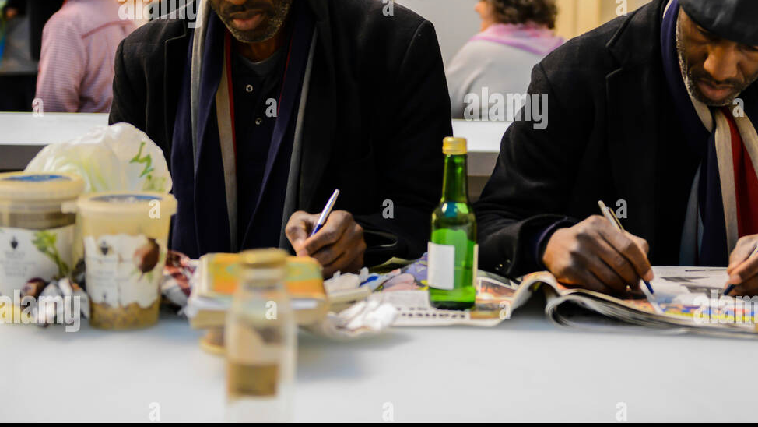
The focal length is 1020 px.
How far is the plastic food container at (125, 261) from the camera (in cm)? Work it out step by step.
Edges: (127, 193), (127, 330)
Actual size ≈ 18.0 cm
Size in pixels = 330 - 193 = 137 px
Depth = focal length · actual size / size in pixels = 1020 · 18.0 / 137 = 134.0 cm
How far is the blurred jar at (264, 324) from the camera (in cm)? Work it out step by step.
Edges: (261, 249), (259, 422)
Actual size ≈ 15.5 cm
Size in pixels = √((261 - 259)² + (422 - 249)²) = 173 px
Depth = focal length · actual size / size in pixels = 1020 · 15.5 / 173 = 91.4 cm
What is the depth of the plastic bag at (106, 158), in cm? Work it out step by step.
Edges: (23, 170), (169, 170)
Actual size ≈ 21.2 cm
Size in pixels = 169 - 23 = 146 px
Depth = focal length · actual size / size in pixels = 1020 · 21.2 / 146 = 148.1 cm
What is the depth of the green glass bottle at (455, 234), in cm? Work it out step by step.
Edges: (451, 136), (451, 310)
Actual size ≈ 24.4 cm
Size in pixels = 310 - 136 = 174 px
Depth = focal length · actual size / size in pixels = 1020 · 24.4 / 174 = 143.0 cm
